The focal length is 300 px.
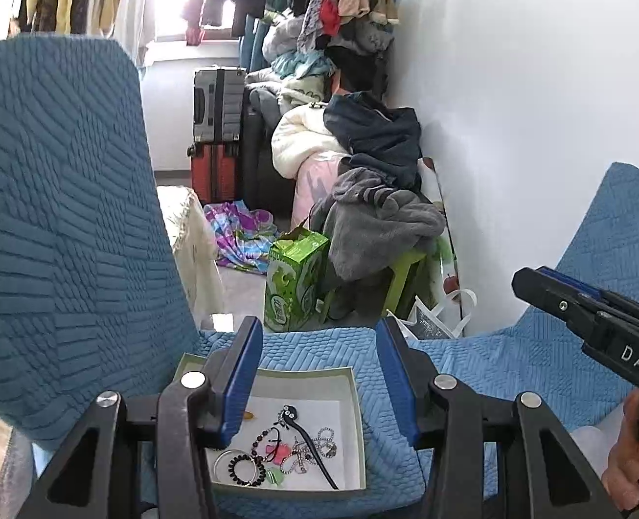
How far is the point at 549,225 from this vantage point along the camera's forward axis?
603 mm

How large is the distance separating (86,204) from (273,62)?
1.575 m

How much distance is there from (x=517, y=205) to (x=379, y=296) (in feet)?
2.292

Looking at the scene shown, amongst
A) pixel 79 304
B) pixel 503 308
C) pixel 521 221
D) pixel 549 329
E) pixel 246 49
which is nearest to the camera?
pixel 79 304

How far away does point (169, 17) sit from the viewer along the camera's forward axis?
131.7cm

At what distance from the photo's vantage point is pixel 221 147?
1.431 metres

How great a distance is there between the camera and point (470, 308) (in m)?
0.910

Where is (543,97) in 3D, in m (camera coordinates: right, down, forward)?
(0.603, -0.425, 0.550)

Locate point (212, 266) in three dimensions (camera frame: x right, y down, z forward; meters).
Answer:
(-0.318, 0.022, 0.856)

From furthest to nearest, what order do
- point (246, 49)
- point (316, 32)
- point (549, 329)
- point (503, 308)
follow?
point (246, 49) > point (316, 32) > point (503, 308) > point (549, 329)

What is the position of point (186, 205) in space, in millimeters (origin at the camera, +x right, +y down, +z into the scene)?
(-332, -133, 692)

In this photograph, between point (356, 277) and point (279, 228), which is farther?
point (279, 228)

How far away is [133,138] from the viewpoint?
0.281 m

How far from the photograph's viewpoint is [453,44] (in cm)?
85.2

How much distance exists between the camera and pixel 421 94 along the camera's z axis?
3.674 feet

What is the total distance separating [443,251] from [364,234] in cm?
33.4

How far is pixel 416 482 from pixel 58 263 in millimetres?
513

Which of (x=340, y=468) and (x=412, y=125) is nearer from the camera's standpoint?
(x=340, y=468)

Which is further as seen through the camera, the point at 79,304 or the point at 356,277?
the point at 356,277

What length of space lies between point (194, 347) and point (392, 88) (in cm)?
147.8

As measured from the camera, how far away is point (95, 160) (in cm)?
21.4

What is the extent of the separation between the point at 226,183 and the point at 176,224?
1.009m

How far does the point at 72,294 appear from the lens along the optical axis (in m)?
0.182
